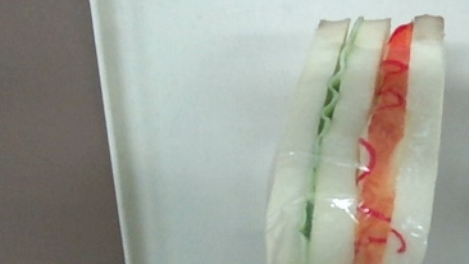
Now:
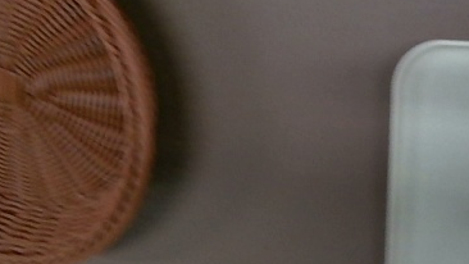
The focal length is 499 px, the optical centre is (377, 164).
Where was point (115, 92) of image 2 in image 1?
out of view
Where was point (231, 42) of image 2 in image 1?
out of view
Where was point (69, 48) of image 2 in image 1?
out of view
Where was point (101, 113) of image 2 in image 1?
out of view
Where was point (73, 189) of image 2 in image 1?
out of view
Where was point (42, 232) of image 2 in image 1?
out of view
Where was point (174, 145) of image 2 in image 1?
out of view
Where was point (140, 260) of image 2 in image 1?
out of view
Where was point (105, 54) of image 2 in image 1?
out of view
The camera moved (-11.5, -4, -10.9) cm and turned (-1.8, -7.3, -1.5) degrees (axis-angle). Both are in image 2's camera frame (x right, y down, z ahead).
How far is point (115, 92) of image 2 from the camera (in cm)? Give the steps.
In image 1: out of view, so can't triangulate
Depth ≈ 38.4 cm
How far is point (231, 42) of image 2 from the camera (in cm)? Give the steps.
In image 1: out of view, so can't triangulate
Depth ≈ 36.9 cm
